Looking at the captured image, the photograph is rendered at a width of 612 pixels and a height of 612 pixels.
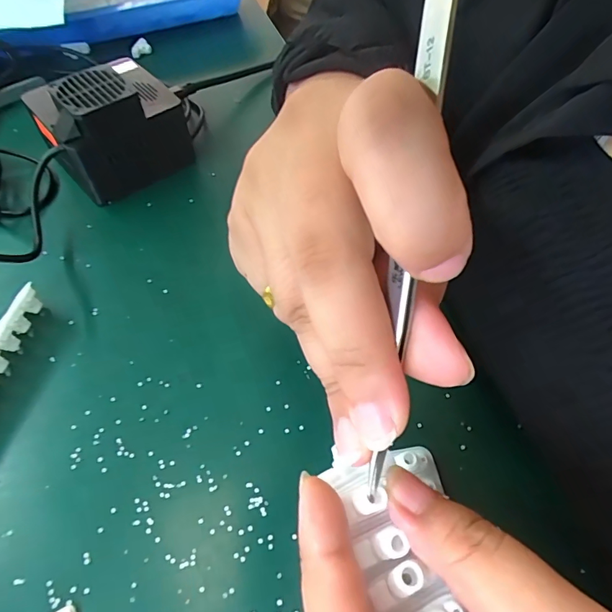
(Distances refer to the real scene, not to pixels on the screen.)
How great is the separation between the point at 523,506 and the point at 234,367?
0.140m

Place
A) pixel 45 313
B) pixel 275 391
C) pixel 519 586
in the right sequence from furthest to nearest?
pixel 45 313
pixel 275 391
pixel 519 586

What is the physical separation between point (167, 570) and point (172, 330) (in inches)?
4.37

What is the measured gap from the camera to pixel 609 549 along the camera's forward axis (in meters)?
0.145

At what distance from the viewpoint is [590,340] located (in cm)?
16.8

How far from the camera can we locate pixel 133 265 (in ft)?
0.833

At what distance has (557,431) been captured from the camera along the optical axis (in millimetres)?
164

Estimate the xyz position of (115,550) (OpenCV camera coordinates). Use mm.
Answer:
(-77, 99, 174)

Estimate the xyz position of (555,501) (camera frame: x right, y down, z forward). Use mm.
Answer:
(91, 71, 157)

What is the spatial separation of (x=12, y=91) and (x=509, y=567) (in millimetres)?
416

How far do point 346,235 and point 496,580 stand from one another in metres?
0.091

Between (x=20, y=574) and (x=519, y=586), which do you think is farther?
(x=20, y=574)

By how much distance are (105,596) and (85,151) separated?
22.7 centimetres

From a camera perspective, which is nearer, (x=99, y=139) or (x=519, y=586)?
(x=519, y=586)

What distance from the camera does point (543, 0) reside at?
210 millimetres

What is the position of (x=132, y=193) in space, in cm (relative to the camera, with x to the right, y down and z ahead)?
(-11.4, -7.4, 28.2)

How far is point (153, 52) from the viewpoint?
1.278 feet

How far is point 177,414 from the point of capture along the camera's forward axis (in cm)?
20.6

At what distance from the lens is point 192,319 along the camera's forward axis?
0.779ft

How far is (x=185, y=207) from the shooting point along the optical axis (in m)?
0.283

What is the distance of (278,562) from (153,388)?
9.7 cm

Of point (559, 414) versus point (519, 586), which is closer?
point (519, 586)

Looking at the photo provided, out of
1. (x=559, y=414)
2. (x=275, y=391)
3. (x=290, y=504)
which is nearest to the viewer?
(x=559, y=414)
